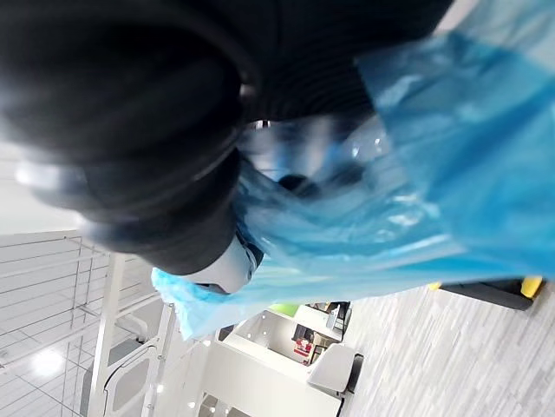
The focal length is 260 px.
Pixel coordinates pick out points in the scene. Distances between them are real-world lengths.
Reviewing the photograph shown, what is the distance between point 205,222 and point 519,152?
0.081 meters

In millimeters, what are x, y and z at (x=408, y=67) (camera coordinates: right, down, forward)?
(32, -35, 61)

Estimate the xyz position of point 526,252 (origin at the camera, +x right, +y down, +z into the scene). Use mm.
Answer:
(77, 10, 78)

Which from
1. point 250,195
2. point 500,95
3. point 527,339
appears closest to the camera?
point 500,95

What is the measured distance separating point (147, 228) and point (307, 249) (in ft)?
0.204

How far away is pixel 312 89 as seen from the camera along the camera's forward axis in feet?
0.211

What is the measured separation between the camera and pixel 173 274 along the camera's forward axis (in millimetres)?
87

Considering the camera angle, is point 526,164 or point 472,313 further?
point 472,313

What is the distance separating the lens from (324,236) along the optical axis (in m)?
0.098

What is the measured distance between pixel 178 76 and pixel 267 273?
0.293 ft

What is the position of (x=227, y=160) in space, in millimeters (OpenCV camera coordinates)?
(-11, -15, 65)

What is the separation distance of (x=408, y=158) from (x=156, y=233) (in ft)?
0.230

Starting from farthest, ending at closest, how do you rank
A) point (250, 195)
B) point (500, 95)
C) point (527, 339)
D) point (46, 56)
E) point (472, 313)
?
point (472, 313) > point (527, 339) > point (250, 195) > point (500, 95) > point (46, 56)

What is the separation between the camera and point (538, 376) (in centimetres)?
89.8

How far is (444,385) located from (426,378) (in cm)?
25.0

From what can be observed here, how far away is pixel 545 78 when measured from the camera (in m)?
0.060

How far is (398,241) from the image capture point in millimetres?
90

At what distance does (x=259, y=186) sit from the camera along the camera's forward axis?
0.305ft

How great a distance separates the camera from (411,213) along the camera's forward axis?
0.084 m

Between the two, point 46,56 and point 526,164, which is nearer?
point 46,56

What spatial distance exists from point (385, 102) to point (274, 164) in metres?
0.038

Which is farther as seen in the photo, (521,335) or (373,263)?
(521,335)

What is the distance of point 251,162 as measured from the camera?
9.0 cm
